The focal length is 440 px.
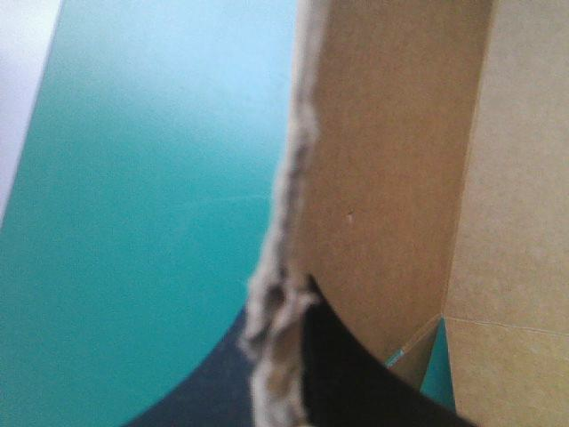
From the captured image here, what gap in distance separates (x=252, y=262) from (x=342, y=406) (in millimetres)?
331

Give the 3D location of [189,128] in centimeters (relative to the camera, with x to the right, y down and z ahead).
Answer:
(-8.5, -5.9, 41.2)

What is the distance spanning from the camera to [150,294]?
0.435 meters

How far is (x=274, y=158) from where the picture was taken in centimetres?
37.8

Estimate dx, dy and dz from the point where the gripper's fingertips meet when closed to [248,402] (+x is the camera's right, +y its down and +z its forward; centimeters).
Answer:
(-0.6, -0.1, -5.6)

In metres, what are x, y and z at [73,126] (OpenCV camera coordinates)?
(-0.222, -0.070, 0.473)

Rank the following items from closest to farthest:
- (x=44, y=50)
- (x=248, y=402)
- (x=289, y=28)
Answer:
(x=248, y=402)
(x=289, y=28)
(x=44, y=50)

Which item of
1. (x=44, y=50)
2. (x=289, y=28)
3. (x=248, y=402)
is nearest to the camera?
(x=248, y=402)

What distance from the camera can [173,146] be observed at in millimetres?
420

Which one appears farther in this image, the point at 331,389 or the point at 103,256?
the point at 103,256

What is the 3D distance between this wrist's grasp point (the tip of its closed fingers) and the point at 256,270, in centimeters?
27.2

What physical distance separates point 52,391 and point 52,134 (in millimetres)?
285

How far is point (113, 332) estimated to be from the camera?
17.93 inches

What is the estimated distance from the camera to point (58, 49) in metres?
0.479

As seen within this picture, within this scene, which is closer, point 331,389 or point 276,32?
point 331,389

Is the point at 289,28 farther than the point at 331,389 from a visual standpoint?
Yes

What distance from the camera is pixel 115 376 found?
456mm

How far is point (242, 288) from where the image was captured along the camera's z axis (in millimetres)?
394

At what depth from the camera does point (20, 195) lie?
508mm

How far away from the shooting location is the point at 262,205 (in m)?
0.384

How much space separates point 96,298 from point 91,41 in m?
0.268

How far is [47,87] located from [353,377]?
20.32 inches

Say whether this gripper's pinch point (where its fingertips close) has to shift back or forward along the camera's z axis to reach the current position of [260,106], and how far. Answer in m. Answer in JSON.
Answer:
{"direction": "forward", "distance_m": 0.261}

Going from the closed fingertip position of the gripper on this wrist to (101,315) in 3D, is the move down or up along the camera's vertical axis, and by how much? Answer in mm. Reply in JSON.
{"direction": "down", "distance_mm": 97}

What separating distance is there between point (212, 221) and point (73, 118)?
0.661ft

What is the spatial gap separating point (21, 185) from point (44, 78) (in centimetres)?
12.4

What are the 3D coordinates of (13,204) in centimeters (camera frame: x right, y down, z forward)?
(-30.9, 1.4, 51.4)
